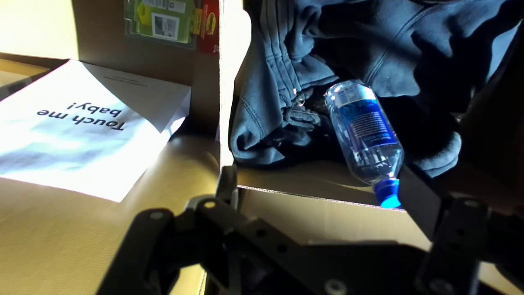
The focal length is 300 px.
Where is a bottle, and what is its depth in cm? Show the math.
Position in the image: (364, 126)
Edges: (345, 81), (395, 208)
Apparent size = √((395 − 345)² + (208 − 81)²) = 136 px
True size ≈ 18.2 cm
Depth = focal length × true size / apparent size = 300 × 18.2 / 136 = 40.1 cm
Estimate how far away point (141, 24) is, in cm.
52.1
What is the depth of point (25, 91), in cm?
46.2
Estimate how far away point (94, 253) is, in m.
0.31
